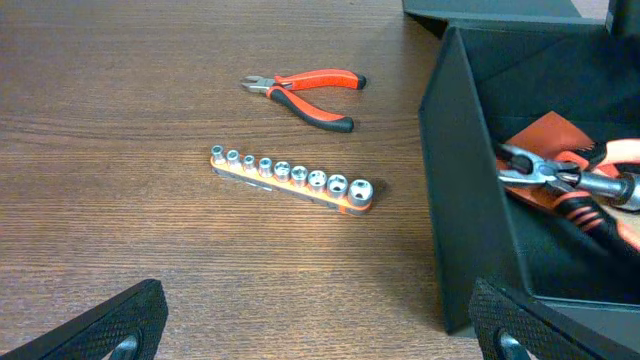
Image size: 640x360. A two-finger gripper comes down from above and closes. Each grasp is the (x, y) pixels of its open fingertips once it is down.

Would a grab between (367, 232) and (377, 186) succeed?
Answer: No

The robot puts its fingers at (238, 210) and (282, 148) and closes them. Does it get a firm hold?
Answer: Yes

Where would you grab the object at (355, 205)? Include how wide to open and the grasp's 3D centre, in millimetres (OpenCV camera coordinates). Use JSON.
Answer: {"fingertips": [[278, 204], [297, 164]], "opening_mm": 37, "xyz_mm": [-24, 2, 237]}

